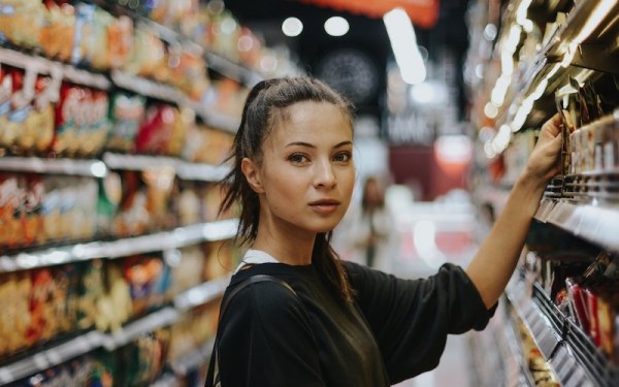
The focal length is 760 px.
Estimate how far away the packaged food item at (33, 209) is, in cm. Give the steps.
Opposite edges: (35, 174), (32, 244)
Real span ~ 26.7 cm
Span in the image = sqrt((35 - 32)**2 + (244 - 174)**2) = 70 px
Depth = focal length * real span / span in the image = 760 * 26.7 / 70 = 289.9 cm
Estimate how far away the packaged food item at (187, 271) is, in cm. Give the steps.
Opposite edges: (199, 245), (172, 296)
Real span ~ 36.2 cm
Span in the image = sqrt((199 - 172)**2 + (296 - 245)**2) = 58 px
Depth = focal length * real span / span in the image = 760 * 36.2 / 58 = 474.3 cm
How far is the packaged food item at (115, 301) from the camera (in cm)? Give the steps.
Opposite edges: (117, 265), (101, 331)
Real span ~ 32.0 cm
Span in the image = sqrt((117 - 101)**2 + (331 - 265)**2) = 68 px
Depth = focal length * real span / span in the image = 760 * 32.0 / 68 = 357.6 cm
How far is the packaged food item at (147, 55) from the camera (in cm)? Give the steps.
Opposite edges: (149, 31), (136, 74)
Real span ~ 23.5 cm
Span in the image = sqrt((149 - 136)**2 + (74 - 31)**2) = 45 px
Depth = focal length * real span / span in the image = 760 * 23.5 / 45 = 396.9 cm
